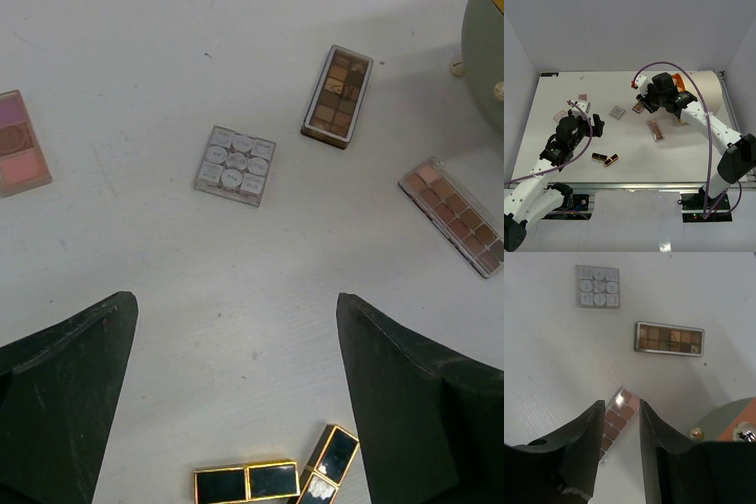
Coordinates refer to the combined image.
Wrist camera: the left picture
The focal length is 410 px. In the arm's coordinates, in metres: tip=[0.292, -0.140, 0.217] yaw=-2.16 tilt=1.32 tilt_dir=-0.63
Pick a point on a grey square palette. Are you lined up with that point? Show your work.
Grey square palette: pixel (234, 166)
Spot straight below the gripper: (206, 379)
Gap right in the image ≈ 0.018 m
Gap up in the image ≈ 0.195 m
Image right, in the arm's axes = (cos(yaw), sin(yaw)) = (cos(-2.16), sin(-2.16)) = (-0.556, -0.831)
Image up, in the arm's axes = (-sin(yaw), cos(yaw)) = (0.831, -0.556)
Move = gap right * image right + gap up * image up = 0.018 * (-0.556, -0.831) + 0.195 * (0.831, -0.556) = (0.152, -0.123) m
Goal = tip + move = (0.292, -0.140) + (0.152, -0.123) = (0.444, -0.263) m
Length of the move = sqrt(0.152^2 + (-0.123)^2) = 0.196 m
Lined up (within 0.02 m)? 0.196 >= 0.02, so no
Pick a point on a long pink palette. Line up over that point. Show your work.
Long pink palette: pixel (460, 216)
Spot straight below the gripper: (206, 379)
Gap right in the image ≈ 0.248 m
Gap up in the image ≈ 0.162 m
Image right, in the arm's axes = (cos(yaw), sin(yaw)) = (cos(-2.16), sin(-2.16)) = (-0.556, -0.831)
Image up, in the arm's axes = (-sin(yaw), cos(yaw)) = (0.831, -0.556)
Move = gap right * image right + gap up * image up = 0.248 * (-0.556, -0.831) + 0.162 * (0.831, -0.556) = (-0.003, -0.296) m
Goal = tip + move = (0.292, -0.140) + (-0.003, -0.296) = (0.289, -0.436) m
Length of the move = sqrt((-0.003)^2 + (-0.296)^2) = 0.296 m
Lined up before moving (within 0.02 m)? 0.296 >= 0.02, so no
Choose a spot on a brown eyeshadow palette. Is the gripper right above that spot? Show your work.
Brown eyeshadow palette: pixel (339, 83)
Spot straight below the gripper: (206, 379)
Gap right in the image ≈ 0.132 m
Gap up in the image ≈ 0.318 m
Image right, in the arm's axes = (cos(yaw), sin(yaw)) = (cos(-2.16), sin(-2.16)) = (-0.556, -0.831)
Image up, in the arm's axes = (-sin(yaw), cos(yaw)) = (0.831, -0.556)
Move = gap right * image right + gap up * image up = 0.132 * (-0.556, -0.831) + 0.318 * (0.831, -0.556) = (0.191, -0.287) m
Goal = tip + move = (0.292, -0.140) + (0.191, -0.287) = (0.483, -0.427) m
Length of the move = sqrt(0.191^2 + (-0.287)^2) = 0.345 m
Lined up (within 0.02 m)? 0.345 >= 0.02, so no
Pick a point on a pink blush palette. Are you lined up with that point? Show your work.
Pink blush palette: pixel (11, 142)
Spot straight below the gripper: (206, 379)
Gap right in the image ≈ -0.190 m
Gap up in the image ≈ 0.205 m
Image right, in the arm's axes = (cos(yaw), sin(yaw)) = (cos(-2.16), sin(-2.16)) = (-0.556, -0.831)
Image up, in the arm's axes = (-sin(yaw), cos(yaw)) = (0.831, -0.556)
Move = gap right * image right + gap up * image up = -0.190 * (-0.556, -0.831) + 0.205 * (0.831, -0.556) = (0.276, 0.044) m
Goal = tip + move = (0.292, -0.140) + (0.276, 0.044) = (0.568, -0.096) m
Length of the move = sqrt(0.276^2 + 0.044^2) = 0.279 m
Lined up (within 0.02 m)? 0.279 >= 0.02, so no
